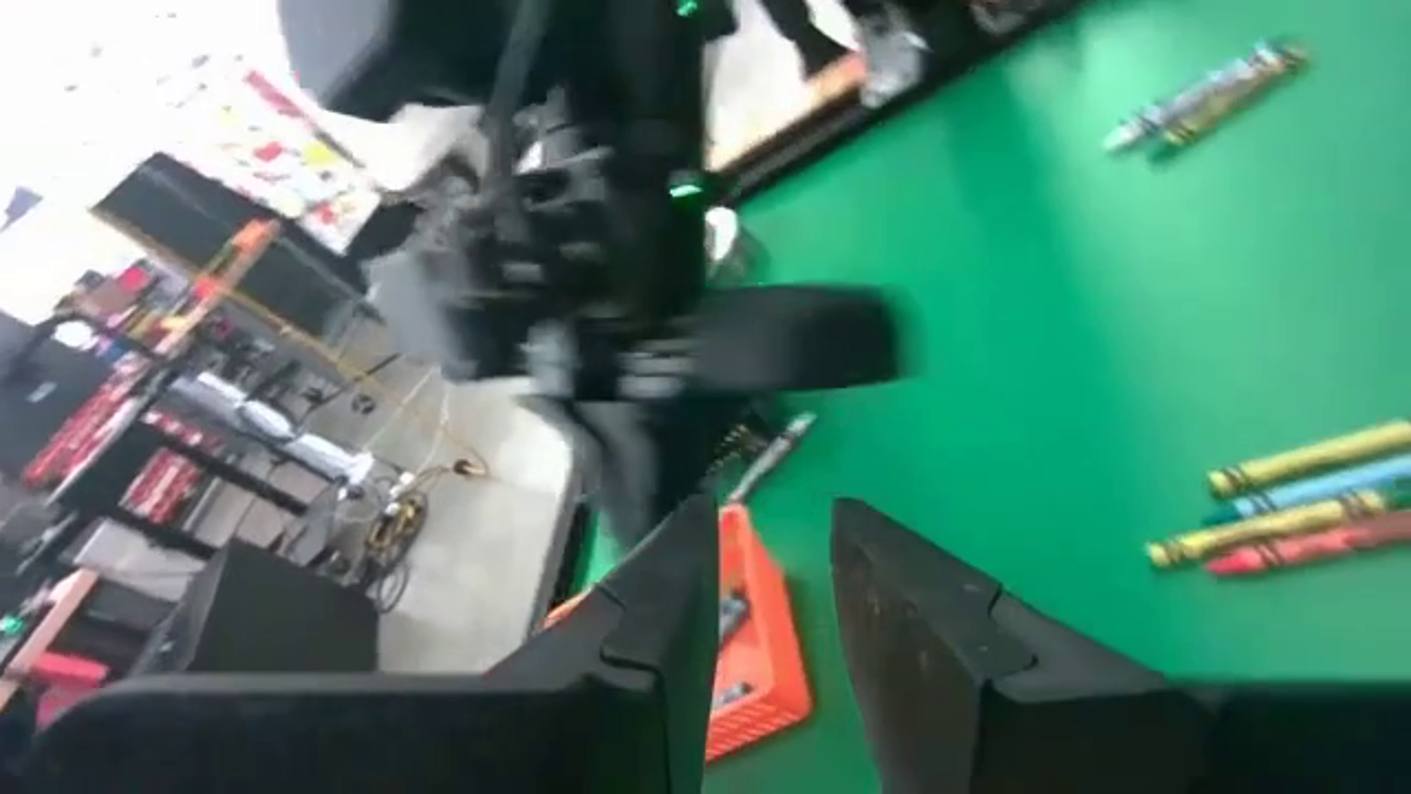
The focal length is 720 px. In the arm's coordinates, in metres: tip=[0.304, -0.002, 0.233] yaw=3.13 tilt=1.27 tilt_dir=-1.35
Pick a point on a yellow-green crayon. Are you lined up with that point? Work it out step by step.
Yellow-green crayon: pixel (1363, 444)
Where the gripper would land if lowered straight down: below the picture
Gap right in the picture ≈ 0.130 m
Gap up in the picture ≈ 0.123 m
Picture right, in the arm's axes = (cos(yaw), sin(yaw)) = (cos(3.13), sin(3.13)) = (-1.000, 0.012)
Picture up, in the arm's axes = (-sin(yaw), cos(yaw)) = (-0.012, -1.000)
Move = gap right × picture right + gap up × picture up = 0.130 × (-1.000, 0.012) + 0.123 × (-0.012, -1.000) = (-0.131, -0.121) m
Goal = tip + move = (0.304, -0.002) + (-0.131, -0.121) = (0.173, -0.123) m
Length of the move = √((-0.131)² + (-0.121)²) = 0.178 m
Lined up (within 0.02 m)? 0.178 ≥ 0.02, so no
